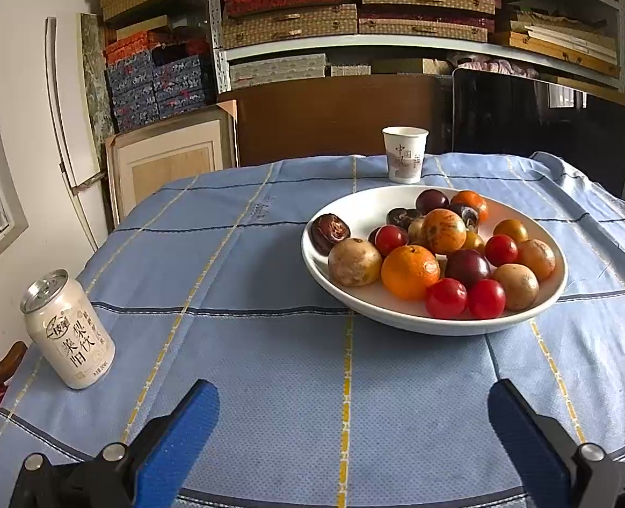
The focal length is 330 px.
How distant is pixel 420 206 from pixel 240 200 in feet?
0.926

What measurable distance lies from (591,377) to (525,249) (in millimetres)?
129

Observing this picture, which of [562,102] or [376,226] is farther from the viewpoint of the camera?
[562,102]

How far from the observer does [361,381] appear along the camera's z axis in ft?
0.698

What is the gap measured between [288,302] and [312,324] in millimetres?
38

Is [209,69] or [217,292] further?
[209,69]

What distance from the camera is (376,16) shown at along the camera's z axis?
1063 millimetres

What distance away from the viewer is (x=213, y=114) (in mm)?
1227

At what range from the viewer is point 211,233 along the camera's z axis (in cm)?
42.9

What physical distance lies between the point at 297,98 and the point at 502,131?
2.723ft

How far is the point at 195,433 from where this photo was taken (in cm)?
9.0

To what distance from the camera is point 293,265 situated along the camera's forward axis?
34.3 centimetres

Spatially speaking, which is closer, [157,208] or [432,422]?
[432,422]

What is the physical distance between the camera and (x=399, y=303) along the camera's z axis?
25.5 cm

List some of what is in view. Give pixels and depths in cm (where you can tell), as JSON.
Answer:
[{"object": "paper cup", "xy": [405, 154], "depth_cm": 48.6}, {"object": "white drink can", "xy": [69, 336]}, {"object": "white bowl", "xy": [358, 201], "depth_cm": 38.7}]

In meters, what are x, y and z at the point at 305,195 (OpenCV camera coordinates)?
(-0.012, -0.089, 0.501)

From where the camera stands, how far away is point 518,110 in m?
1.053

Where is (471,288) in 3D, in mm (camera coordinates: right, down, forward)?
(124, 25, 237)
